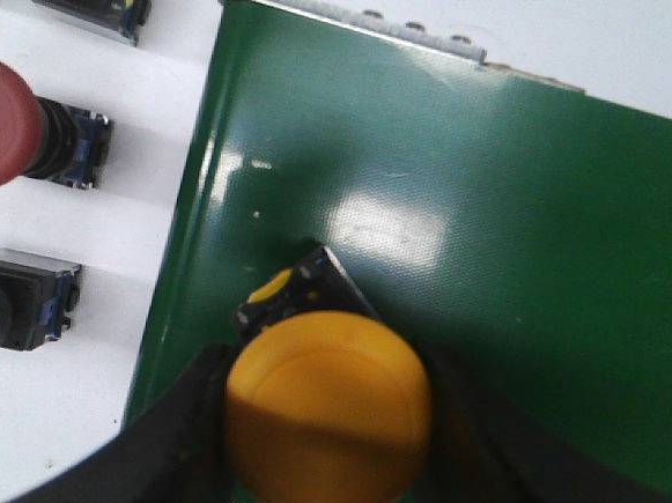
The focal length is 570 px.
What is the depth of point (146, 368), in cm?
17.6
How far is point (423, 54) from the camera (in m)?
0.169
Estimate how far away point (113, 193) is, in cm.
23.8
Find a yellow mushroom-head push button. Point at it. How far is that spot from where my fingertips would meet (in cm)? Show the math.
Where the fingertips would meet: pixel (320, 416), depth: about 11.6 cm
Yellow mushroom-head push button: pixel (330, 404), depth: about 9.8 cm
Forward = object depth - fingertip depth = 9.8 - 11.6 = -1.8 cm
Right of the fingertips: about 0.2 cm
Down from the fingertips: about -0.7 cm
Total distance = sqrt(forward^2 + right^2 + down^2) = sqrt((-1.8)^2 + 0.2^2 + (-0.7)^2) = 1.9 cm
